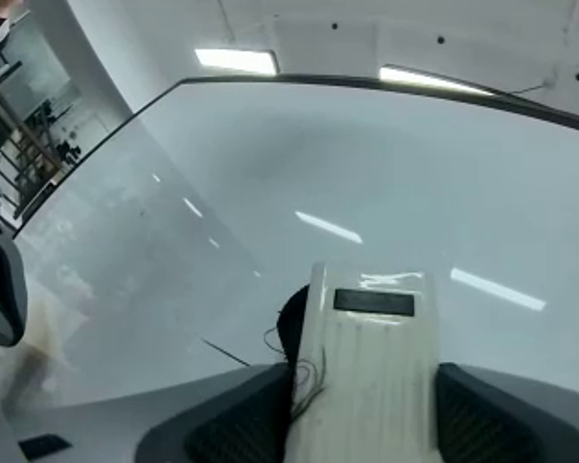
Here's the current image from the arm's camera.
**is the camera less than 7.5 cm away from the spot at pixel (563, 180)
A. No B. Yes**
A. No

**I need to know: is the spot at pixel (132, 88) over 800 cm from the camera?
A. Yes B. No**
B. No

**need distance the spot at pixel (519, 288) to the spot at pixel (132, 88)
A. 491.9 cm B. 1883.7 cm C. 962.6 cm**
A. 491.9 cm

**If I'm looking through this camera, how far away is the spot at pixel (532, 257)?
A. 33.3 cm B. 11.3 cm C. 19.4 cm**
B. 11.3 cm

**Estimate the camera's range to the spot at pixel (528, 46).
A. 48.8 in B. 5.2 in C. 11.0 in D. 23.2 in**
A. 48.8 in

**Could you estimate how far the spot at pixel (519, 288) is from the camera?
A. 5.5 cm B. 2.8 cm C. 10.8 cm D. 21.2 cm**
C. 10.8 cm

